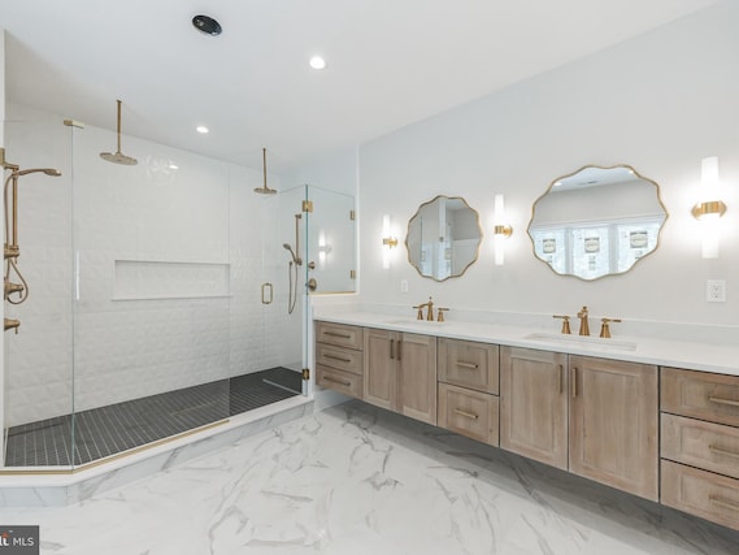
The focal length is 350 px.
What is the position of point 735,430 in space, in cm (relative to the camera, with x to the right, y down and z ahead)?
(141, 59, 135)

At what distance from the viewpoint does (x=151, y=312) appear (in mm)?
3197

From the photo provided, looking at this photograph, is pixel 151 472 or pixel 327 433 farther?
pixel 327 433

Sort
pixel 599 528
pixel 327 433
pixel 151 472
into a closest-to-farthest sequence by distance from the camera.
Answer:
pixel 599 528
pixel 151 472
pixel 327 433

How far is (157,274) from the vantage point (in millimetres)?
3242

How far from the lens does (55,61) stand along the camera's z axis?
2.14 meters

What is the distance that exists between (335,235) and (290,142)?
1038 mm

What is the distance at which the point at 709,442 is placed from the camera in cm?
140

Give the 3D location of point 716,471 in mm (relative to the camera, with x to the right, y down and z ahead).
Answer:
(1368, 764, 1383)

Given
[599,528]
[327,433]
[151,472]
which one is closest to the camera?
[599,528]

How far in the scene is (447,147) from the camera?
2912 millimetres

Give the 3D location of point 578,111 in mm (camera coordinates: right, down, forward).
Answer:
(1347, -1072, 2247)

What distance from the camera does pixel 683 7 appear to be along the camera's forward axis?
1822mm

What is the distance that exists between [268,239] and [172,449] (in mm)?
2016

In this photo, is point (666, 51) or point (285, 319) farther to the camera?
point (285, 319)

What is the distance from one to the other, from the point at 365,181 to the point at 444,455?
2564mm

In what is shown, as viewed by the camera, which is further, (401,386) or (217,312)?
(217,312)

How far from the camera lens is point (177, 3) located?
170 centimetres

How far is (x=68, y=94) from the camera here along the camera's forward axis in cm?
252

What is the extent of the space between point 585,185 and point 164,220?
3.38m

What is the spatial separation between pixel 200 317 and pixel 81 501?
179 cm

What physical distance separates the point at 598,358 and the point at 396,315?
1807 mm

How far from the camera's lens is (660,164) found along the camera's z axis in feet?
6.49
